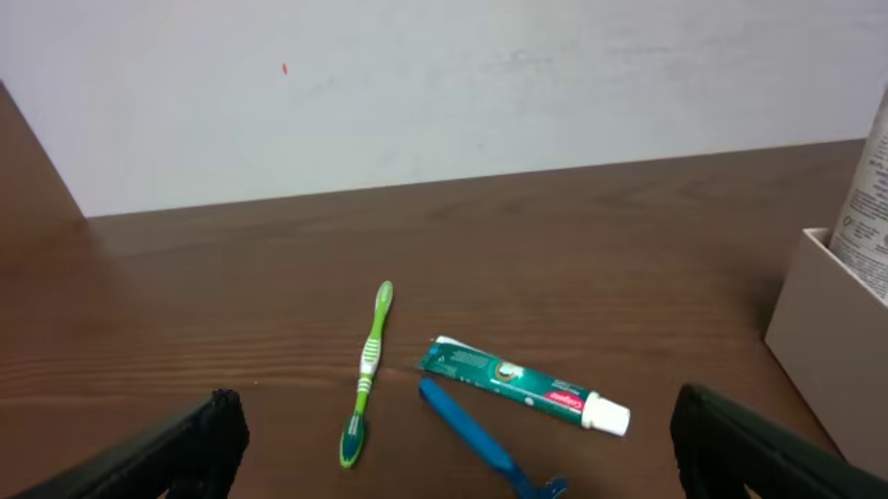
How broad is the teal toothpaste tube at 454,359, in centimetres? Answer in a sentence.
The real width of the teal toothpaste tube at 454,359 is roughly 2.1 cm.

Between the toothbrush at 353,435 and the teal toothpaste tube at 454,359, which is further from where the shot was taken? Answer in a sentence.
Of the two, the teal toothpaste tube at 454,359 and the toothbrush at 353,435, the farther is the teal toothpaste tube.

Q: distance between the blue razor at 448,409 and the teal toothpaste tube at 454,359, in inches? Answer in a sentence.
A straight line from the blue razor at 448,409 to the teal toothpaste tube at 454,359 would be 1.7 in long.

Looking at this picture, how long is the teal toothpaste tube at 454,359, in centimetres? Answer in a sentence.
In the real world, the longest dimension of the teal toothpaste tube at 454,359 is about 13.9 cm.

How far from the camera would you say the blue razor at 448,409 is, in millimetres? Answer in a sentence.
The blue razor at 448,409 lies at roughly 279 mm from the camera.

